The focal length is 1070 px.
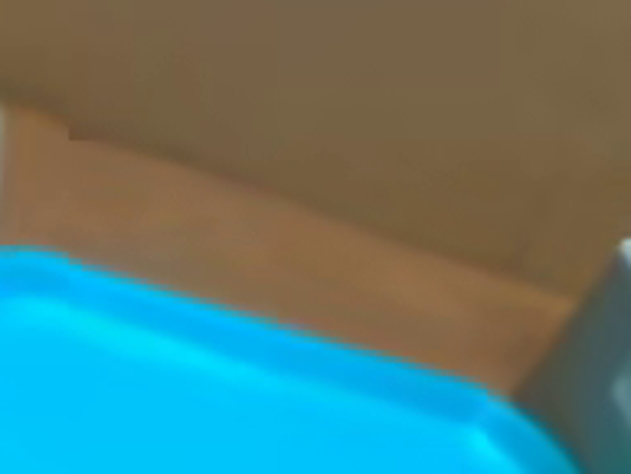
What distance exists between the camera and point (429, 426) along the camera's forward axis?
519 mm

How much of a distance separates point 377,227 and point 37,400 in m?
0.330

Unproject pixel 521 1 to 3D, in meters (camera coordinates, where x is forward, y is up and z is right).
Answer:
(0.628, 0.141, 0.123)

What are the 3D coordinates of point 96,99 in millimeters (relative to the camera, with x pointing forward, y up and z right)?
(633, 83, -132)

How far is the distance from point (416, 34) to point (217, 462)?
0.309 meters

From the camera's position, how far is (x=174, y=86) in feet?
2.081

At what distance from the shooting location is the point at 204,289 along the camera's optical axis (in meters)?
0.543

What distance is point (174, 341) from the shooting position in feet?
1.577

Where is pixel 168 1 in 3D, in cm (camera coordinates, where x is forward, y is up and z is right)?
(60.6, 13.7, -8.6)

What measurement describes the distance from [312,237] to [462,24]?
0.514 feet

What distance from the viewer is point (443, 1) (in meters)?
0.623

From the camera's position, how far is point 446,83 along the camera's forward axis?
0.651 m

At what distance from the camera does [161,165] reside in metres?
0.643

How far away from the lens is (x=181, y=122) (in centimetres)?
64.6

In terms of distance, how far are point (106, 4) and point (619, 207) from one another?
0.358m

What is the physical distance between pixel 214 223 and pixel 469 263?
19.6 centimetres

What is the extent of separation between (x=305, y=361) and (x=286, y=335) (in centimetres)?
1.5

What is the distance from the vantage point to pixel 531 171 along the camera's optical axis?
2.262 ft
